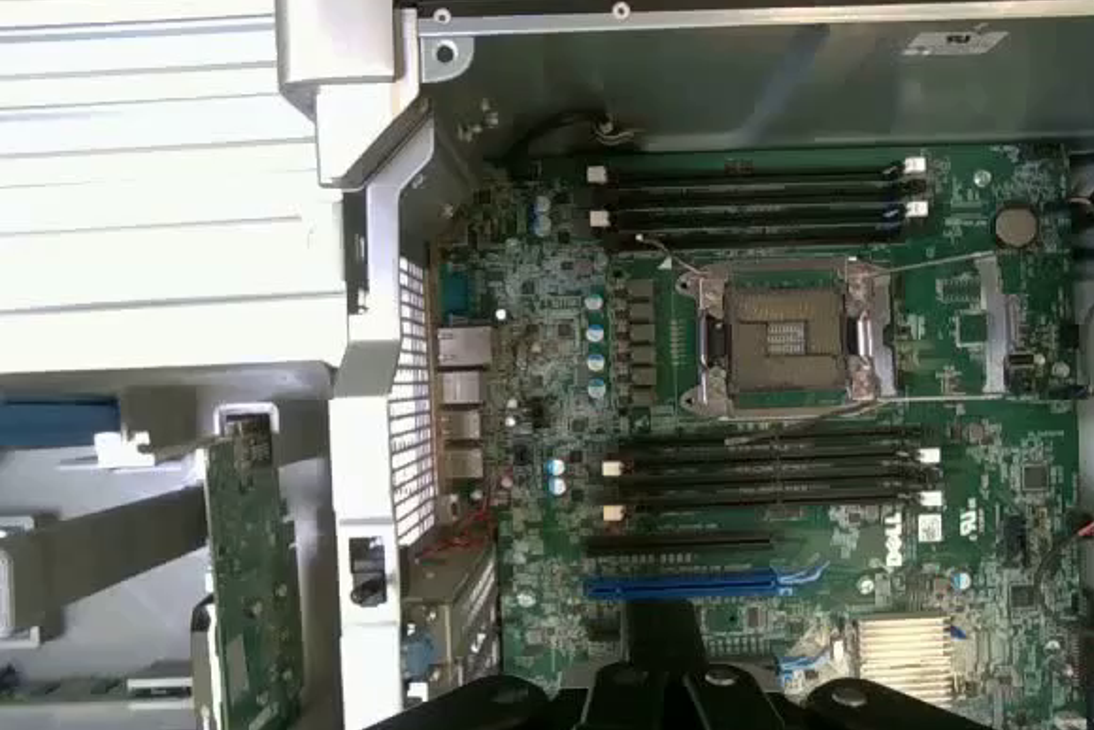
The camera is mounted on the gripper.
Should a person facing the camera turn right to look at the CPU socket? no
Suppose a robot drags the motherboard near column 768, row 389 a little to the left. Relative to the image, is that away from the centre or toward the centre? toward the centre
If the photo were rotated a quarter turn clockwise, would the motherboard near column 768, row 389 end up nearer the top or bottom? bottom
